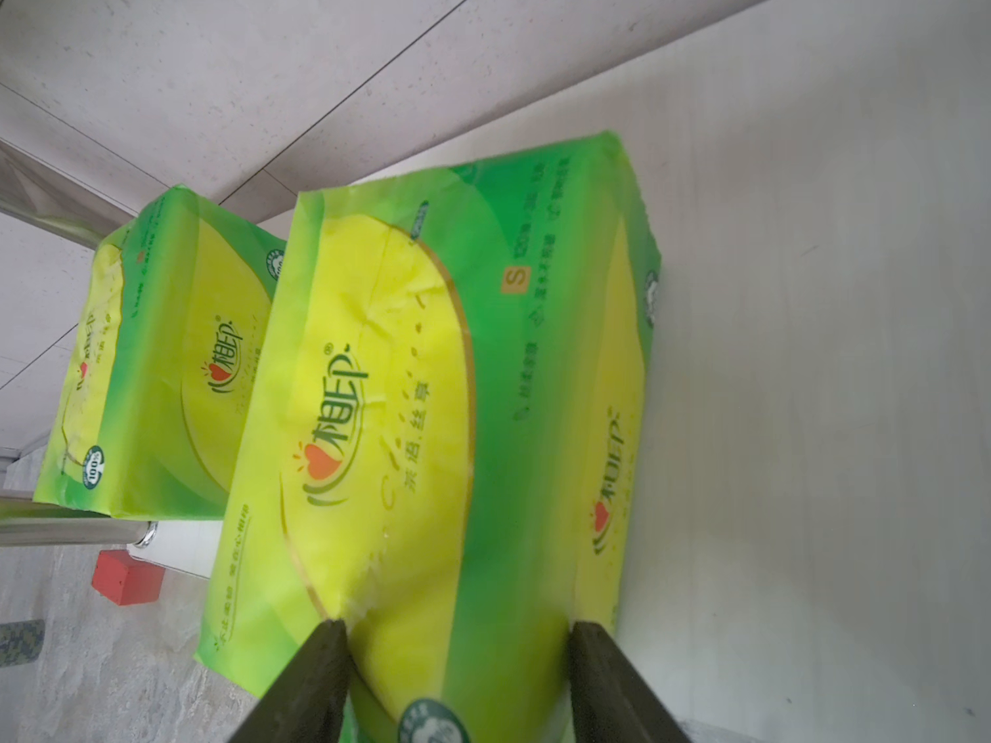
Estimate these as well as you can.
Towing the small red block at (128, 580) and the straight green pack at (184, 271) away from the lens together, is the small red block at (128, 580) the trailing one? No.
In a depth map where nearer surfaces are rendered brighter, which of the straight green pack or the small red block at (128, 580) would appear brighter? The straight green pack.
